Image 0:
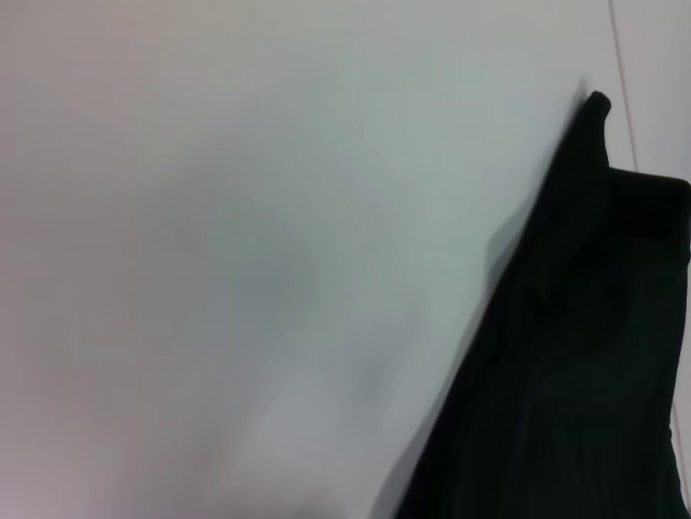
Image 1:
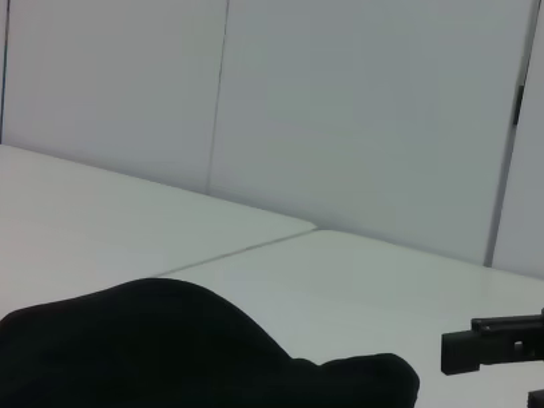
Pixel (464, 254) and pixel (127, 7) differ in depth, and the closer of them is pixel (464, 254).
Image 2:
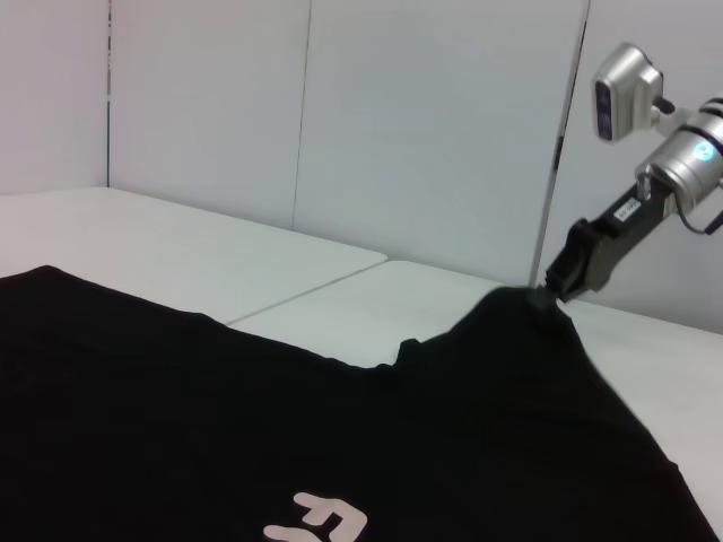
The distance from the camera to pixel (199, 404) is 47.0 centimeters.
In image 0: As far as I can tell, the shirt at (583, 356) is 25.0 centimeters from the camera.
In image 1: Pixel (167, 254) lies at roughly 73.4 centimeters from the camera.
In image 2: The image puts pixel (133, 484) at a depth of 37.9 centimeters.
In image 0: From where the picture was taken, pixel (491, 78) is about 24.2 centimeters away.
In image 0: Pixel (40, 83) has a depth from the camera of 11.3 centimeters.
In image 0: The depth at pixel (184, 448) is 14.0 centimeters.
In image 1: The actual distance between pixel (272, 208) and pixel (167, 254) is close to 26.3 centimeters.
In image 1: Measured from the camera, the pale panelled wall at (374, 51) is 88.4 centimeters away.
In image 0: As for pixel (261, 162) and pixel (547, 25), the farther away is pixel (547, 25).
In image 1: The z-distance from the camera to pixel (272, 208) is 97.6 centimeters.
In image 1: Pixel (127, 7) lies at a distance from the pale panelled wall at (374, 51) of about 33.9 centimeters.
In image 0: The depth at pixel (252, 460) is 15.6 centimeters.
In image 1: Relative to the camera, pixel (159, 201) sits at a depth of 94.1 centimeters.
